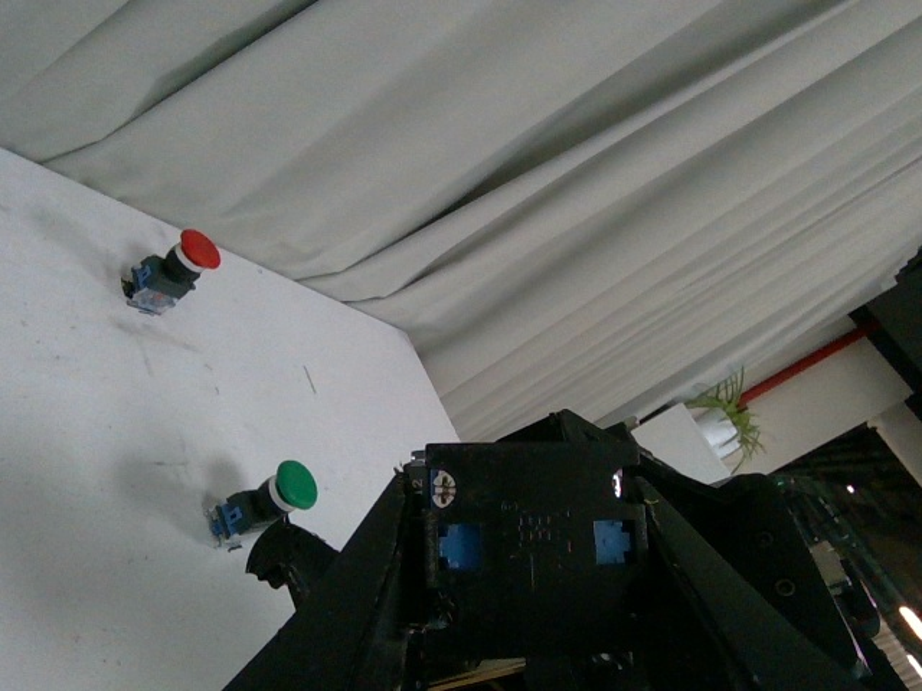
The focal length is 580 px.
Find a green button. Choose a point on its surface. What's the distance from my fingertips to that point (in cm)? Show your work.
Where the fingertips would meet: pixel (512, 474), depth ~ 10.2 cm
Green button: pixel (296, 482), depth ~ 41.7 cm
Ahead = object depth - fingertip depth = 41.7 - 10.2 = 31.5 cm
Right of the fingertips ~ -13.0 cm
Down from the fingertips ~ 7.3 cm
Total distance = sqrt(ahead**2 + right**2 + down**2) = sqrt(31.5**2 + (-13.0)**2 + 7.3**2) = 34.9 cm
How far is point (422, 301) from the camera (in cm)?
91.0
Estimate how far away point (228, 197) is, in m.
0.570
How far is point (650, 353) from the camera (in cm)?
155.8
